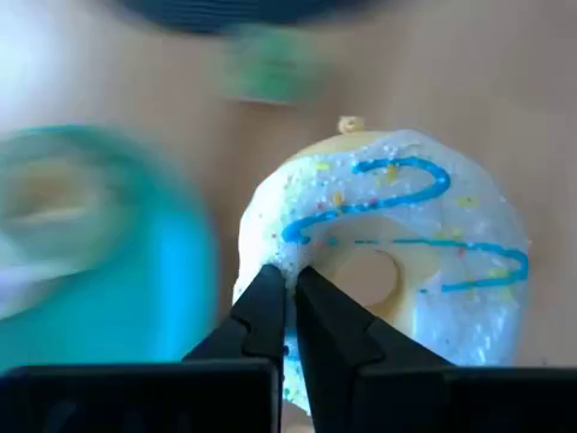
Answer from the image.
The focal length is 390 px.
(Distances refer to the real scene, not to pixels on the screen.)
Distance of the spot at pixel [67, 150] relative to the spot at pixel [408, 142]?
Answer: About 19.0 centimeters.
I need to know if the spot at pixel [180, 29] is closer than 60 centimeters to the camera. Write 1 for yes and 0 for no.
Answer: 1
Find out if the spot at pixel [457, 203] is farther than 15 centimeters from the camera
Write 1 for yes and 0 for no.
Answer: 0
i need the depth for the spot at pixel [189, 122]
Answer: About 24.1 centimeters.
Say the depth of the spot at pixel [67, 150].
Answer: About 21.1 centimeters.
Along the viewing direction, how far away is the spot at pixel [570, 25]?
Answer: About 23.1 centimeters.
